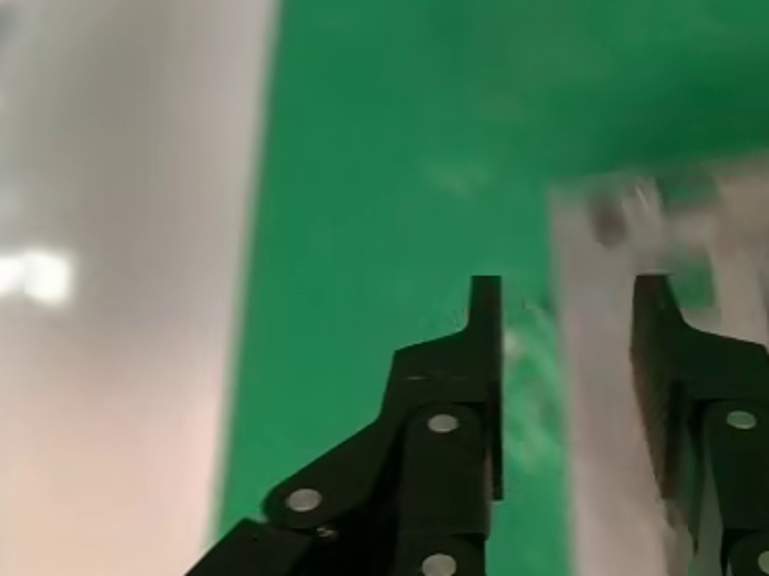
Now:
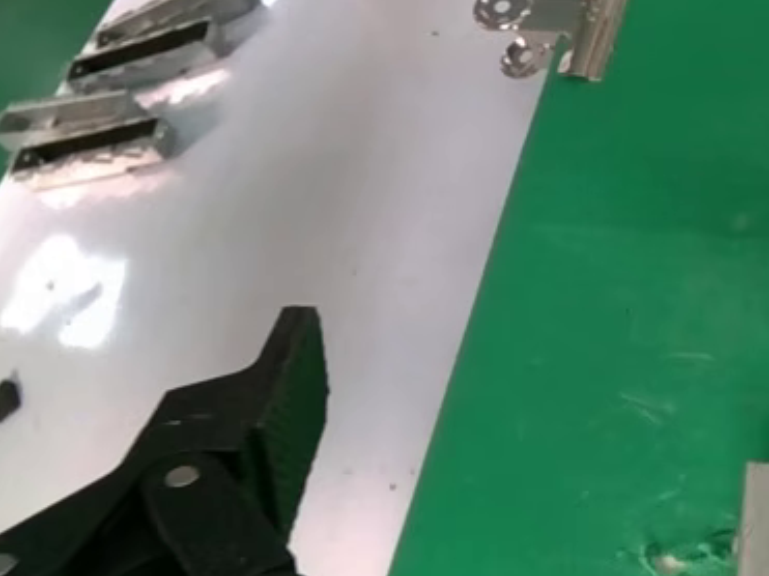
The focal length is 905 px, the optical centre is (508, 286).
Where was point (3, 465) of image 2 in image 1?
out of view
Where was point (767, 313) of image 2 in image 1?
[572, 37]
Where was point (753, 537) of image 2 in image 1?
[572, 289]
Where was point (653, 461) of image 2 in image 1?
[475, 235]
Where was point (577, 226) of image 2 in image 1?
[353, 1]
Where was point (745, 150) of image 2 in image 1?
out of view
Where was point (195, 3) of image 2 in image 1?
out of view
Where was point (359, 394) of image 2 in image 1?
[219, 265]
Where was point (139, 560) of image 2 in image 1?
on the gripper
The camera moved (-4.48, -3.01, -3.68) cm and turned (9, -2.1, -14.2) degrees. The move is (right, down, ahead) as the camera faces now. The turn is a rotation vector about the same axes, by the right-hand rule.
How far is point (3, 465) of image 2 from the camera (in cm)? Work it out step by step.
Match in image 1: out of view, so can't triangulate
Depth ≈ 52.1 cm
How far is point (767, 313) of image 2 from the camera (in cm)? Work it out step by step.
Match in image 1: (572, 37)
Lens distortion: small
With the camera's turn undone = (572, 37) rotated by (-9, 2.1, 14.2) degrees = (643, 209)
Disparity in x = 643 − 767 = -124 px
Pixels from centre = 643 − 508 = 135 px
Depth = (focal length × move right − pixels from centre × move ahead) / disparity = (905 × (-4.48) − 135 × (-3.68)) / (-124) = (-4054.4 − (-496.8)) / (-124) = -3557.6 / (-124) = 28.7 cm
